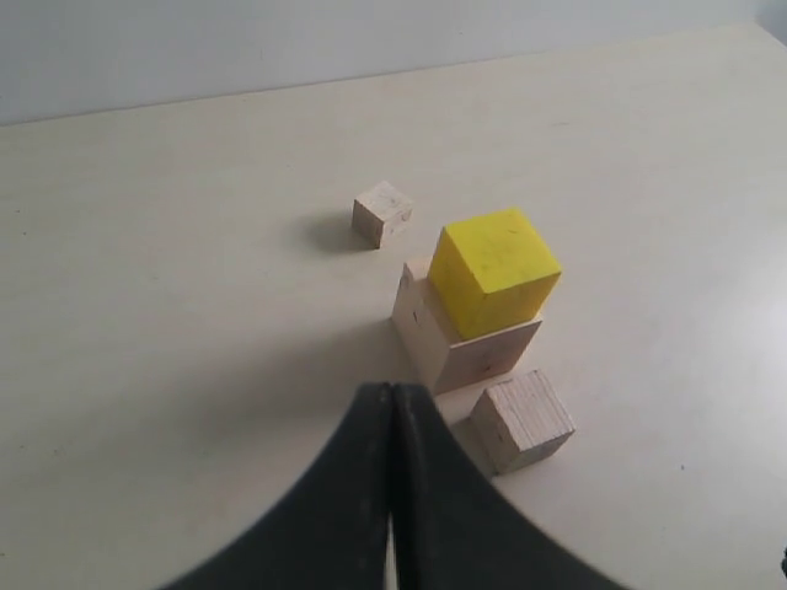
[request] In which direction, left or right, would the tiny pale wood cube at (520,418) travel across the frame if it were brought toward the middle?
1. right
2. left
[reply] 2
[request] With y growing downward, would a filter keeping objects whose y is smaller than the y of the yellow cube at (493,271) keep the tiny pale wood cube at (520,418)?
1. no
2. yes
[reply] 1
